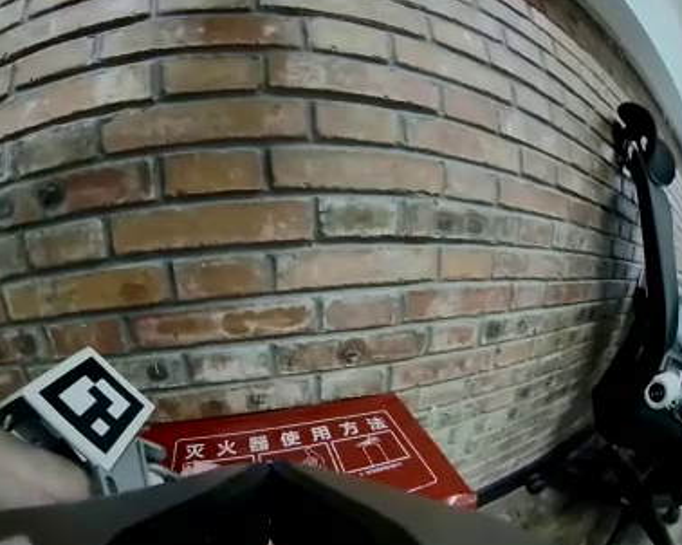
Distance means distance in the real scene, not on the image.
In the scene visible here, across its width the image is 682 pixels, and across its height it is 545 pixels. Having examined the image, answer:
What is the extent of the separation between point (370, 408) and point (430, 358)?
147 millimetres

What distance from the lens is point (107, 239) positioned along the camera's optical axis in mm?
243

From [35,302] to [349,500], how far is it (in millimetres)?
406

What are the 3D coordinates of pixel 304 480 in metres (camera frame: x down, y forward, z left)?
(0.069, 0.074, 0.010)

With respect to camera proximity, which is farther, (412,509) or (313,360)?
(313,360)

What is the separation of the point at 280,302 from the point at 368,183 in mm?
188

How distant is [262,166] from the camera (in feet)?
1.00

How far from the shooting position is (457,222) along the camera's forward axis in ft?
1.38

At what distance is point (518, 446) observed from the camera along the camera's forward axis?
26.42 inches

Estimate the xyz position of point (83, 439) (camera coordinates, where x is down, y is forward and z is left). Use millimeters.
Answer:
(80, 81, 128)

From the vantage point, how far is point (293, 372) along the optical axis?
0.35 metres

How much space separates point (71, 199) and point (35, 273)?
10.5 cm

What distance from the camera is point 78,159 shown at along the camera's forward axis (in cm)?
21.9

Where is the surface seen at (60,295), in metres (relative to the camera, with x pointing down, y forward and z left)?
(0.008, 0.221, 0.332)

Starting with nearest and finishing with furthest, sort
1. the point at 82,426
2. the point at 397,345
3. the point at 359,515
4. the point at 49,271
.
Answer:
the point at 359,515 < the point at 82,426 < the point at 49,271 < the point at 397,345

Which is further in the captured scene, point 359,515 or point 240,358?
point 240,358

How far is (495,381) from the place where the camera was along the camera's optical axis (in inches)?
21.04

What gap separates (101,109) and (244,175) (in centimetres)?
18.8

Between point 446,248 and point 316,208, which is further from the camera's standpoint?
point 446,248

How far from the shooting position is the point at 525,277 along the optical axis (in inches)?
20.03

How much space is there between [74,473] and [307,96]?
41.0cm

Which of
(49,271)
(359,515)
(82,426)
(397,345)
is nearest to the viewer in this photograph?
(359,515)

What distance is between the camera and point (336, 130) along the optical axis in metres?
0.33
